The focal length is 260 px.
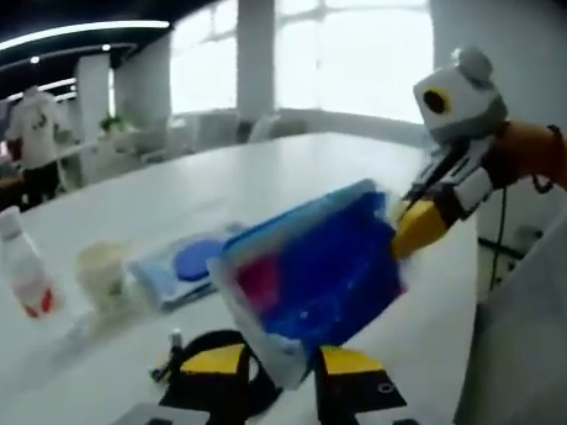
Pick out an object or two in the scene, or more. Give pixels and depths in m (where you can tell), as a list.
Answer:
- white table (281, 169): 0.908 m
- bottle (25, 274)
- clear bag (174, 267)
- blue pack (308, 270): 0.146 m
- cup (102, 275): 0.236 m

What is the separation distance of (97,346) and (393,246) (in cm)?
32.4

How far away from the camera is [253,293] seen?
13.0 cm

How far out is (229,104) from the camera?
327.4cm

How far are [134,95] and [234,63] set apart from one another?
302.2 centimetres

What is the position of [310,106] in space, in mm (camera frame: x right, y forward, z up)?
(282, 2626, 1132)

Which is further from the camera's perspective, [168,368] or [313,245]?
[168,368]

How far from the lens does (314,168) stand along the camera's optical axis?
94.0cm

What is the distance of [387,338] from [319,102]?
2642mm

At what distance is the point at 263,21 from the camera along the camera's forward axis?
252.7 cm

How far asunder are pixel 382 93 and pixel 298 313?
248.9 centimetres

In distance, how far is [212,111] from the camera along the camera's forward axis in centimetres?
342.8

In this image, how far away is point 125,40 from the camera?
360.5cm

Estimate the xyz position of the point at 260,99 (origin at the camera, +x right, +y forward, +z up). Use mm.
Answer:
(-265, 2922, 1360)

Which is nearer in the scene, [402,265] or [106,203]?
[402,265]

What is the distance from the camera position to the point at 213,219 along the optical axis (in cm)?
52.9

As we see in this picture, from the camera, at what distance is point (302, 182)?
77.1cm

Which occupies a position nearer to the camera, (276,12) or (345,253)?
(345,253)
